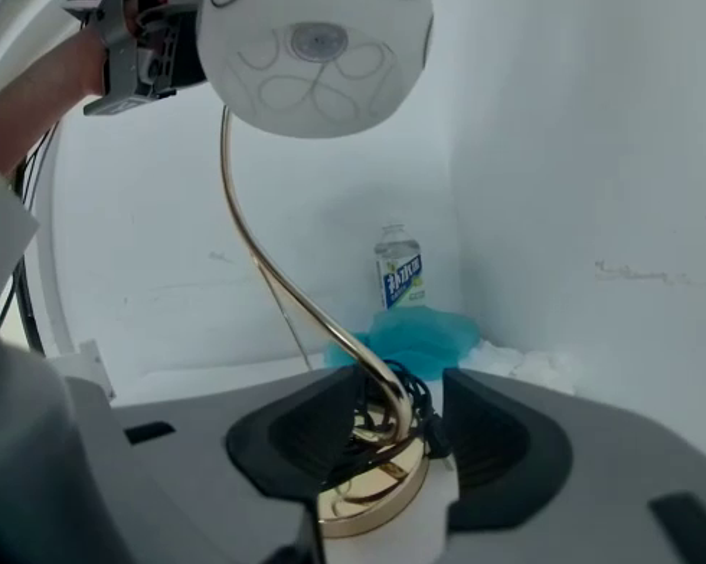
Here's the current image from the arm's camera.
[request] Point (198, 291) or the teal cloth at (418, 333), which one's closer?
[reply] the teal cloth at (418, 333)
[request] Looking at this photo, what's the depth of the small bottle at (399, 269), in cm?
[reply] 28.2 centimetres
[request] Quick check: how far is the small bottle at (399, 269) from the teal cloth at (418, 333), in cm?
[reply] 8.7 centimetres
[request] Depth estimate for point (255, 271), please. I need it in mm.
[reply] 324 millimetres
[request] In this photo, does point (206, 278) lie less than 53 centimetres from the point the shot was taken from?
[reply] yes
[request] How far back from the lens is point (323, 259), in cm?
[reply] 32.4 centimetres
